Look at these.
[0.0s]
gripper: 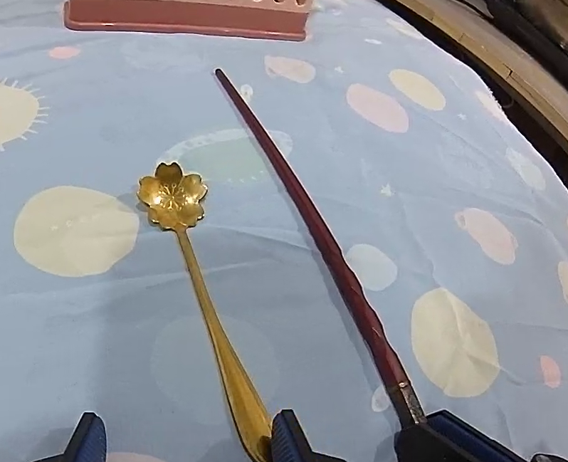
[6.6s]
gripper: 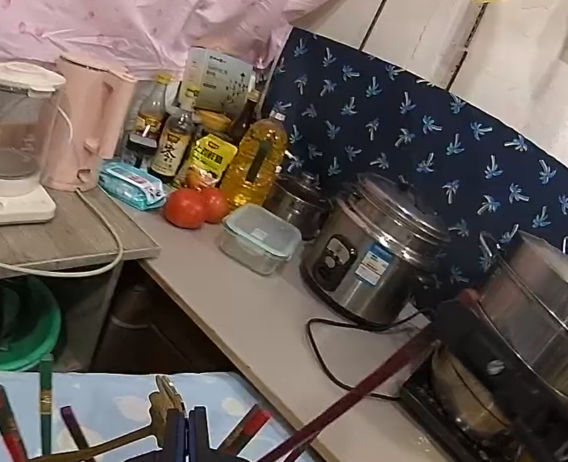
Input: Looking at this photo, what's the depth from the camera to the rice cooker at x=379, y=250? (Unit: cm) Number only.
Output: 83.4
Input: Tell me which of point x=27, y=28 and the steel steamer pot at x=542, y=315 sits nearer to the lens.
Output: steel steamer pot at x=542, y=315
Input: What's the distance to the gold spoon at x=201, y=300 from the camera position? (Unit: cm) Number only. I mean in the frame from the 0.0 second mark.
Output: 15.2
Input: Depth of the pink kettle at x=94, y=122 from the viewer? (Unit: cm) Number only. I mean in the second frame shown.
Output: 70.7
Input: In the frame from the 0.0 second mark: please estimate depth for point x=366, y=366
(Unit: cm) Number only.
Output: 15.8
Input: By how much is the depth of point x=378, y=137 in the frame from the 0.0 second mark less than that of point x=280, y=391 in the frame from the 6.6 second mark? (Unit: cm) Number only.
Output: 33.9
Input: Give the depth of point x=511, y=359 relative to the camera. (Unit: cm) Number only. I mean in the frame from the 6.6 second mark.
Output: 14.8
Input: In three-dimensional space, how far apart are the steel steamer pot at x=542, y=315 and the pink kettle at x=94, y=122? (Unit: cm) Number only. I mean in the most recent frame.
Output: 79.5
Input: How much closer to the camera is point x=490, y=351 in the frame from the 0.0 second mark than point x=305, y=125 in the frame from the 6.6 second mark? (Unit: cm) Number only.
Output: 108.9
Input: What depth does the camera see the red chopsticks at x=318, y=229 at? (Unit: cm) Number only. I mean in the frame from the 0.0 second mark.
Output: 19.2
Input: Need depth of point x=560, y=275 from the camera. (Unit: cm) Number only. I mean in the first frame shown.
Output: 25.9
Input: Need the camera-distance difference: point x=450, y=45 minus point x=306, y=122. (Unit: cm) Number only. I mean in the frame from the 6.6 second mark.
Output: -17.2
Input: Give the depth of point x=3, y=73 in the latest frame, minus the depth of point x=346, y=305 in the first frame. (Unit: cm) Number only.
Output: 35.0
